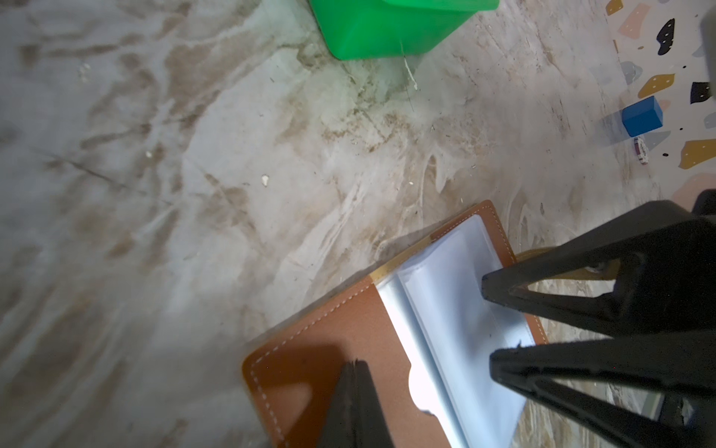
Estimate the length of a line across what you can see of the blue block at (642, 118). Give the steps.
Physical span ≈ 4.0 cm
Edges: (636, 103), (648, 131)
Apparent span = √((648 - 636)² + (131 - 103)²) = 30 px
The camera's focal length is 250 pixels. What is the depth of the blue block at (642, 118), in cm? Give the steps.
Distance = focal length × physical span / apparent span = 250 × 4.0 / 30 = 33.3 cm
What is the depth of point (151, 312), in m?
0.076
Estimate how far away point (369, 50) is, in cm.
12.6
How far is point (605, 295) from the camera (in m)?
0.131
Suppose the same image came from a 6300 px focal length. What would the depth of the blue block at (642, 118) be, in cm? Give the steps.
Distance = focal length × physical span / apparent span = 6300 × 4.0 / 30 = 840.0 cm
